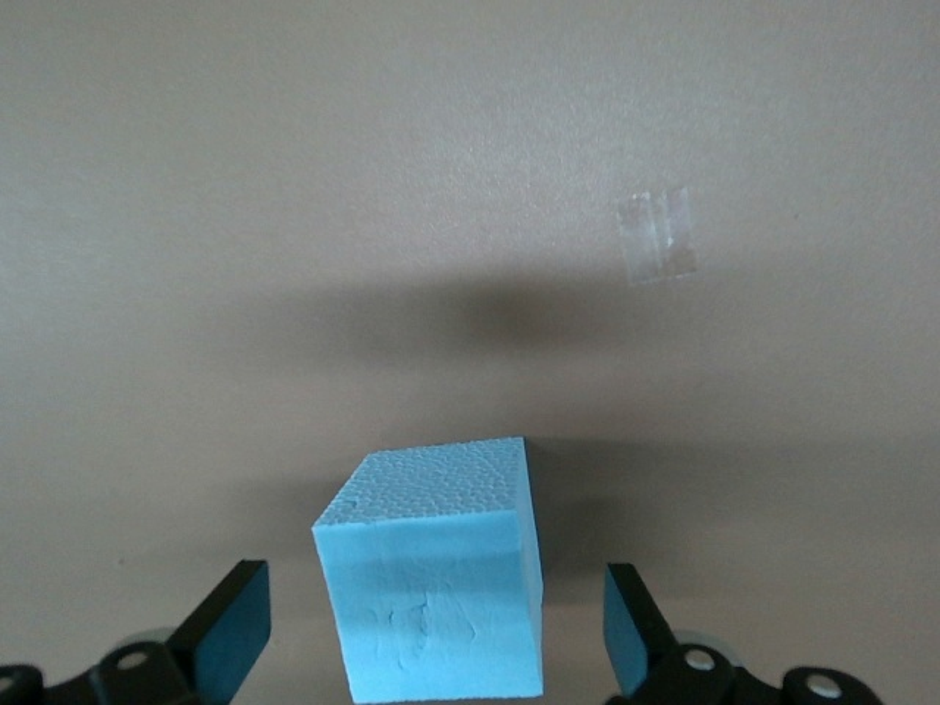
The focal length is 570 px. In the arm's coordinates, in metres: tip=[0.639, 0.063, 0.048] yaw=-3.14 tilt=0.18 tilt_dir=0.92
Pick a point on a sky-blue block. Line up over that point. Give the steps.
Sky-blue block: pixel (426, 539)
Spot straight below the gripper: (438, 574)
Offset right in the picture ~ -0.001 m
Offset up in the picture ~ 0.017 m
Picture right, in the arm's axes = (cos(yaw), sin(yaw)) = (cos(-3.14), sin(-3.14)) = (-1.000, -0.002)
Picture up, in the arm's axes = (-sin(yaw), cos(yaw)) = (0.002, -1.000)
Move = offset right * picture right + offset up * picture up = -0.001 * (-1.000, -0.002) + 0.017 * (0.002, -1.000) = (0.001, -0.017) m
Target = tip + move = (0.639, 0.063) + (0.001, -0.017) = (0.640, 0.046) m
Length of the move = sqrt(0.001**2 + (-0.017)**2) = 0.017 m
Lined up before moving (within 0.02 m)? 0.017 < 0.02, so yes
